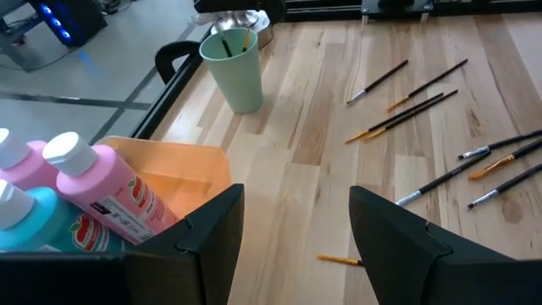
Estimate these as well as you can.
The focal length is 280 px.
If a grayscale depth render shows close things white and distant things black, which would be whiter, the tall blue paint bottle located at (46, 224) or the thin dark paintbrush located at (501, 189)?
the tall blue paint bottle
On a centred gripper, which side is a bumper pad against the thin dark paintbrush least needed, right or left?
left
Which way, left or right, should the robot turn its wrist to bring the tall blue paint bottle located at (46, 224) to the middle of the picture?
left
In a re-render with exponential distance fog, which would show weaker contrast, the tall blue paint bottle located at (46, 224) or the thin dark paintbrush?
the thin dark paintbrush
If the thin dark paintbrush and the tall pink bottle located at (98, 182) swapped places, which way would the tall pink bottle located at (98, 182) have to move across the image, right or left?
right
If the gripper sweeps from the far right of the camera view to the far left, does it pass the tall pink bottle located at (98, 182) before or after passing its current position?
after
